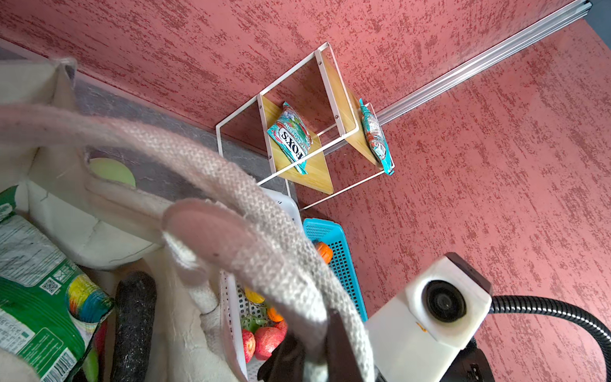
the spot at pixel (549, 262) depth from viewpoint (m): 0.623
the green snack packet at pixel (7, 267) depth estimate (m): 0.240
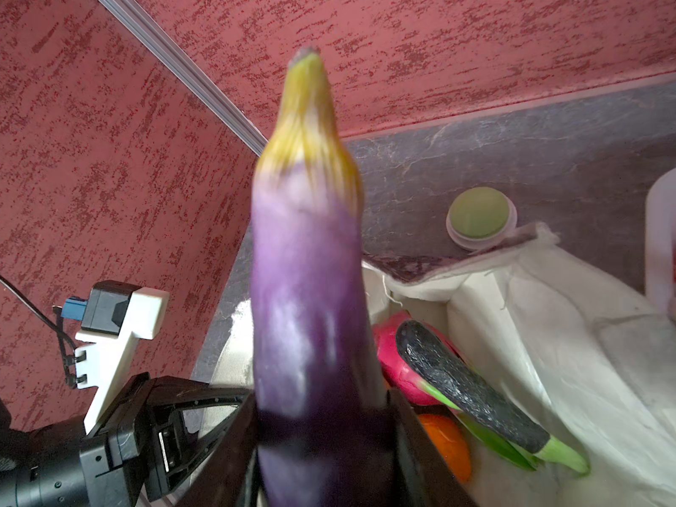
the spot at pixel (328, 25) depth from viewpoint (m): 0.436
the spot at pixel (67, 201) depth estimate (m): 0.445
